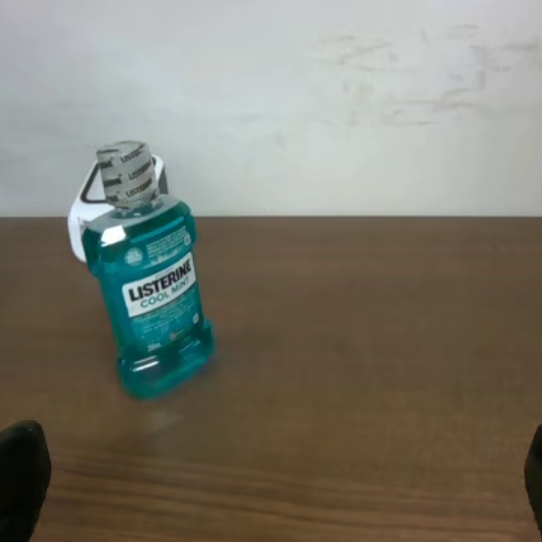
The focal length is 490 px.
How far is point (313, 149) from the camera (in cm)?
59.9
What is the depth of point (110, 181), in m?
0.31
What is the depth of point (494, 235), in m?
0.56
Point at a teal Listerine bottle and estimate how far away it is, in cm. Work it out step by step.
Position in the image: (140, 238)
Edge pixels: (116, 143), (176, 384)
Span in the image = √((176 − 116)² + (384 − 143)²) = 248 px
True span ≈ 17.2 cm
Distance from the camera = focal length × true span / span in the image = 490 × 17.2 / 248 = 34.0 cm
